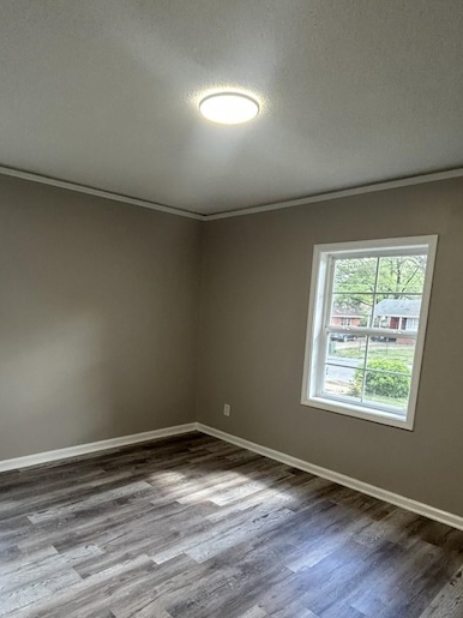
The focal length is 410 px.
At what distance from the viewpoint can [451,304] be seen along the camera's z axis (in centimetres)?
310

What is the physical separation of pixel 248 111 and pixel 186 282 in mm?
2701

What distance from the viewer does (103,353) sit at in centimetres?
415

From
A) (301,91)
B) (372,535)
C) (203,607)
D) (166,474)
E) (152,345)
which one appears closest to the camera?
(203,607)

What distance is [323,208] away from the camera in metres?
3.97

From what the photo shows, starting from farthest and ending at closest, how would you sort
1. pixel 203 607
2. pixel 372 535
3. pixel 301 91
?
pixel 372 535, pixel 301 91, pixel 203 607

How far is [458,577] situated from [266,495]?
1.44m

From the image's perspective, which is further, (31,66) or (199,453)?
(199,453)

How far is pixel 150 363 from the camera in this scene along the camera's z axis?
456 cm

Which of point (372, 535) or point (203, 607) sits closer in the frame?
point (203, 607)

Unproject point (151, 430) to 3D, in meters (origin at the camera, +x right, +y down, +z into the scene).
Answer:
(-0.93, 1.44, 4.57)

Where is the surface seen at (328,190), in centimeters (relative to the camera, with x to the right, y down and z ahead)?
(83, -97, 387)

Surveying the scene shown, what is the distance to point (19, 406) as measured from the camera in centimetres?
355

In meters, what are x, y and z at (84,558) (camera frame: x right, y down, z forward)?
(-0.89, 1.51, 2.21)

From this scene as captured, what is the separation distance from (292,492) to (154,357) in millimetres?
2158

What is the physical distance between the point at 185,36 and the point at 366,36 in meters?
0.70

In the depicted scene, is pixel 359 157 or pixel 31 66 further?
pixel 359 157

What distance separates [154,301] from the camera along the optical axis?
4578 millimetres

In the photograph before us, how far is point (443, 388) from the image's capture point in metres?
3.07

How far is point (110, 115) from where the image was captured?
253 cm

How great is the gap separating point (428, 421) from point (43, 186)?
374 cm

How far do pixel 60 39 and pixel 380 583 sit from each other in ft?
10.1

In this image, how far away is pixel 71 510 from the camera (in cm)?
276
